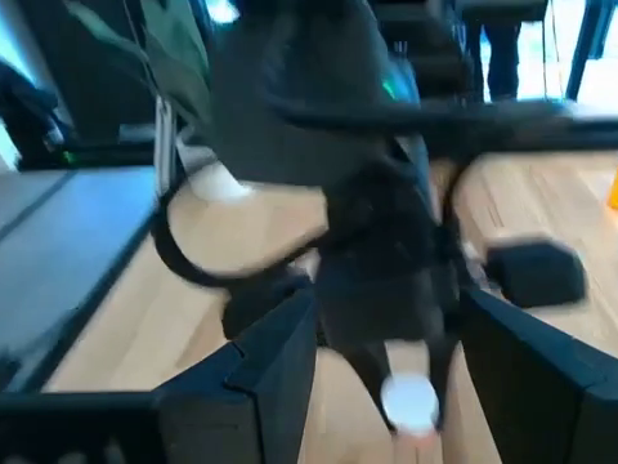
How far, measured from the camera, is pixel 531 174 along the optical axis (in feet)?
1.697

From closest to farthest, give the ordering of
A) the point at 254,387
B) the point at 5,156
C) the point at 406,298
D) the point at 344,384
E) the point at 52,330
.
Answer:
the point at 254,387 < the point at 406,298 < the point at 344,384 < the point at 52,330 < the point at 5,156

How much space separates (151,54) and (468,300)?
47.4 centimetres

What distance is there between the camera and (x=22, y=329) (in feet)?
1.293

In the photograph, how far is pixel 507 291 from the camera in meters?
0.164

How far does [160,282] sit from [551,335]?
0.422m

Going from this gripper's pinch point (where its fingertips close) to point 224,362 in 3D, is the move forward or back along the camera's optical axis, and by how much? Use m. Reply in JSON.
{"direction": "back", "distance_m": 0.039}

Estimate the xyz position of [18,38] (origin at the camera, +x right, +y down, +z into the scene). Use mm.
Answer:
(-1569, -1056, 2444)

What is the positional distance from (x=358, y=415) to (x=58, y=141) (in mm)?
633

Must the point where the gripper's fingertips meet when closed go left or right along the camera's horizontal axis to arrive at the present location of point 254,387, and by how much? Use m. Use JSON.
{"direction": "left", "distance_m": 0.030}

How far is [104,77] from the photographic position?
106.51 inches

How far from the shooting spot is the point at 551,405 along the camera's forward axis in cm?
6.2

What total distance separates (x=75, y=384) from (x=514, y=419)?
0.374 m

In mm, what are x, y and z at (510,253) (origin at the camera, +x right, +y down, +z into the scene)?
(83, 9, 163)

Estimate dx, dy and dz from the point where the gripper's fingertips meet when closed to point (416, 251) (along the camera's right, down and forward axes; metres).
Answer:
(0.014, -0.012, 0.031)

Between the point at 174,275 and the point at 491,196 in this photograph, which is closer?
the point at 174,275

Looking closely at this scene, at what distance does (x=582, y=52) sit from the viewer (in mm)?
2215

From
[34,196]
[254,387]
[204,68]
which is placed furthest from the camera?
[34,196]

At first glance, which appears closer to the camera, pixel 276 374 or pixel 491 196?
pixel 276 374

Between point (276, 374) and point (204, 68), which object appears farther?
point (204, 68)

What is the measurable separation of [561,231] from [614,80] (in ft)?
10.539

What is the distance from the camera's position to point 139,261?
47.9 centimetres

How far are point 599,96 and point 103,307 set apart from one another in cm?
324.6

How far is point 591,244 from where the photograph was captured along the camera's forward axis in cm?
40.2

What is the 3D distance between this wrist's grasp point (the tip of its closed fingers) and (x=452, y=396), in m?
0.234

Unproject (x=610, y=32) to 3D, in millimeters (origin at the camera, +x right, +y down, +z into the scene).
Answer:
(2130, -1409, 2703)

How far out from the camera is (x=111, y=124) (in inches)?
113.24
